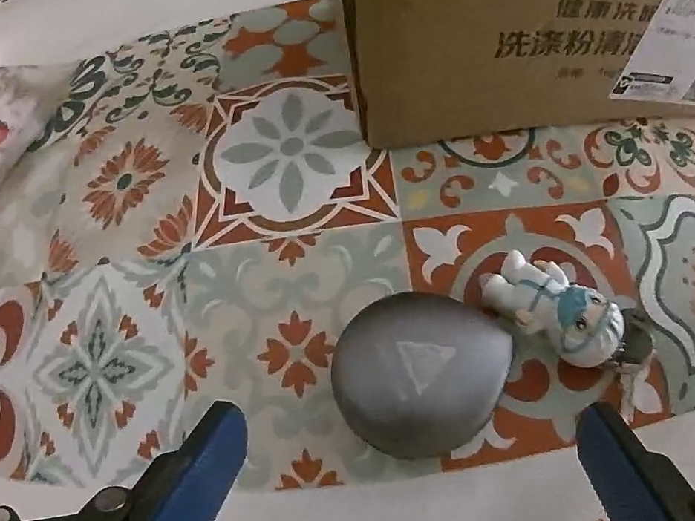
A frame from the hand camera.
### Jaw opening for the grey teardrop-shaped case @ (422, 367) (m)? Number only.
0.053

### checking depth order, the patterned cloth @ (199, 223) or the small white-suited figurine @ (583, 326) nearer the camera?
small white-suited figurine

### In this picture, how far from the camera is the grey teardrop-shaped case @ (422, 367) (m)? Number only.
0.136

